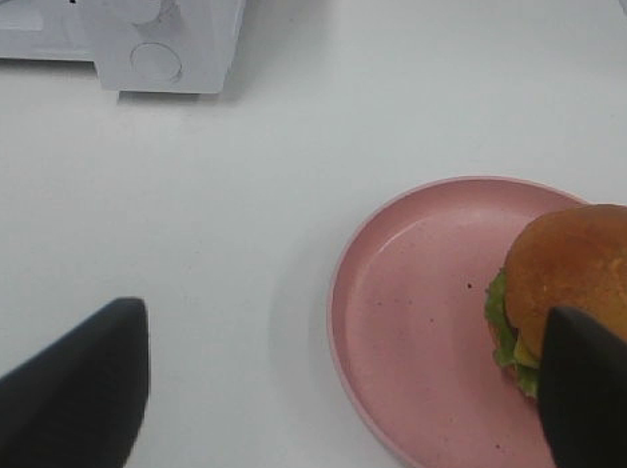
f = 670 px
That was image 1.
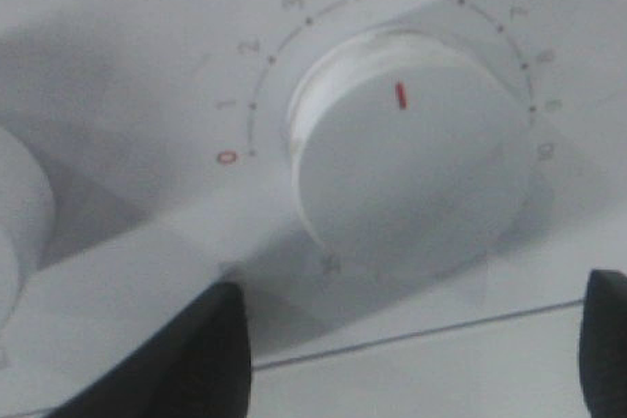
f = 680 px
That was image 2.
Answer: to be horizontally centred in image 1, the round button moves right.
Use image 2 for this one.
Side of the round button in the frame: right.
